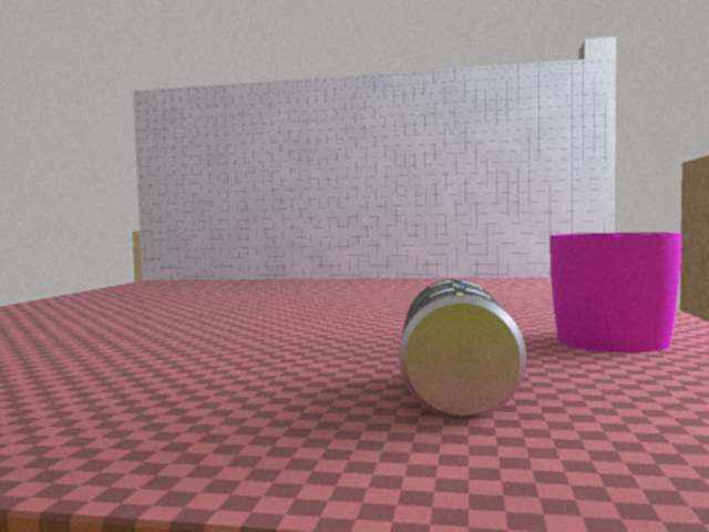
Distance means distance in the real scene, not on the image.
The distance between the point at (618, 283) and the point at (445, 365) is 241 millimetres.
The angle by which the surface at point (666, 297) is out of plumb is 5 deg.
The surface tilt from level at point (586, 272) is 87 deg.
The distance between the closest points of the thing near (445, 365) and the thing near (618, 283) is 123 millimetres.
